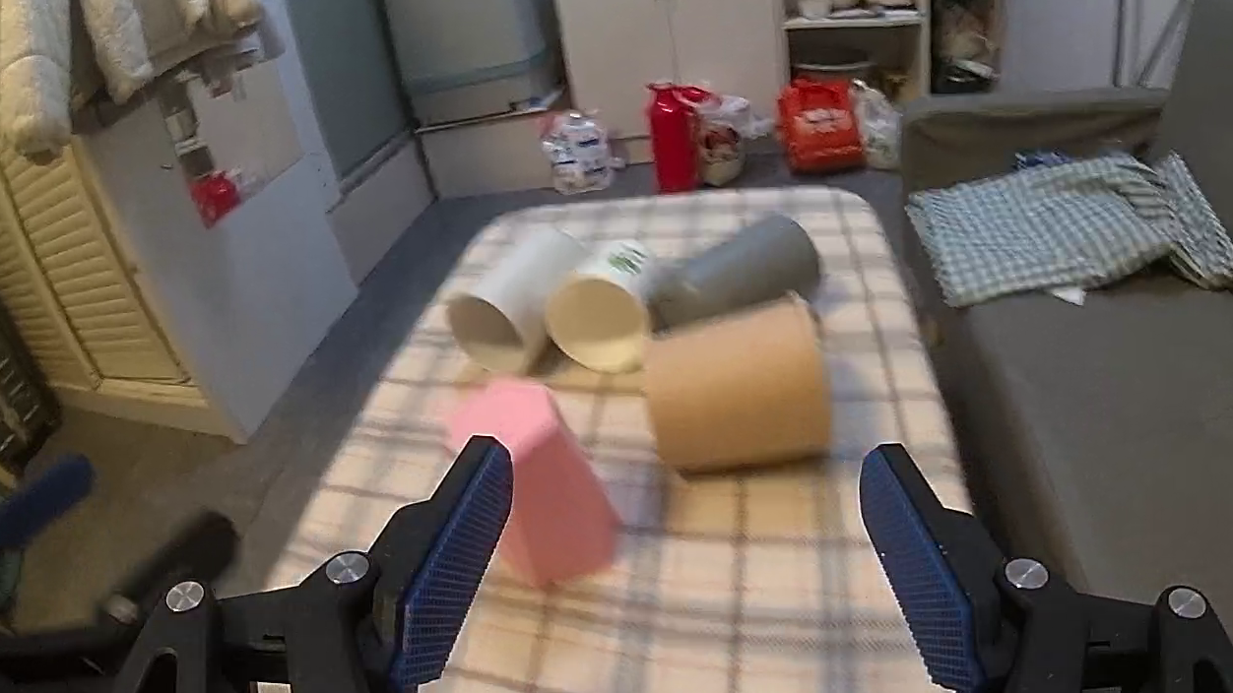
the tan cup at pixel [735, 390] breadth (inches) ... 3
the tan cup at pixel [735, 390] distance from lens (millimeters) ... 289
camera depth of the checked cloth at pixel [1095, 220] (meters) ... 0.76
